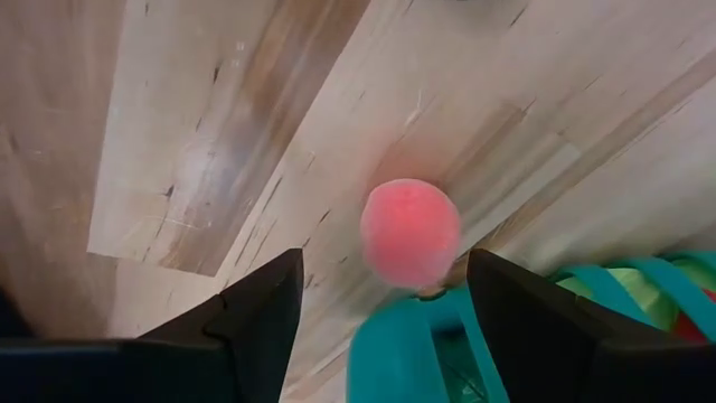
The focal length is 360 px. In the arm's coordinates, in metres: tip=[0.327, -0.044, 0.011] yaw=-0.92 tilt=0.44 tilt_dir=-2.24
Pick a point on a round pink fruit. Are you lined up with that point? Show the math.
Round pink fruit: pixel (411, 231)
Going straight down, the gripper lands at: (393, 267)
Offset right in the picture ≈ 0.005 m
Offset up in the picture ≈ 0.014 m
Picture right, in the arm's axes = (cos(yaw), sin(yaw)) = (cos(-0.92), sin(-0.92)) = (0.606, -0.796)
Picture up, in the arm's axes = (-sin(yaw), cos(yaw)) = (0.796, 0.606)
Move = offset right · picture right + offset up · picture up = 0.005 · (0.606, -0.796) + 0.014 · (0.796, 0.606) = (0.014, 0.005) m
Goal = tip + move = (0.327, -0.044) + (0.014, 0.005) = (0.341, -0.039) m
Length of the move = √(0.014² + 0.005²) = 0.015 m
Lined up (within 0.02 m)? 0.015 < 0.02, so yes
